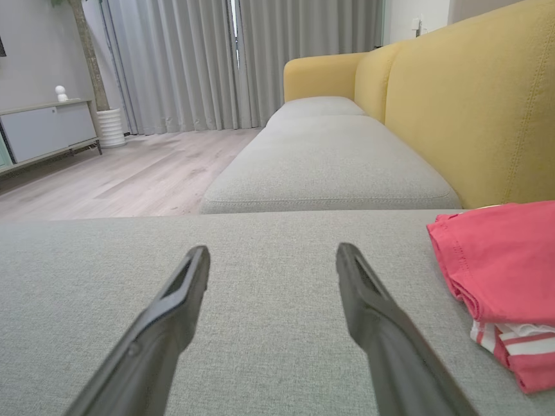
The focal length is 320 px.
The distance between the camera and the surface at (239, 11) comes out to 3.35 m.
The camera is separated from the surface at (136, 284) by 0.31 m.
The distance between the camera and the surface at (211, 325) comes out to 0.25 m.
Between the surface at (532, 190) and the surface at (370, 73), the one more in the foreground is the surface at (532, 190).
Measured from the camera, the surface at (36, 38) is 2.62 m away.
The camera is separated from the surface at (331, 102) by 2.16 m.
The direct distance between the surface at (370, 73) and the surface at (331, 102) works out to 0.33 m.
The distance separating the surface at (239, 11) and the surface at (36, 38) is roughly 1.88 m.
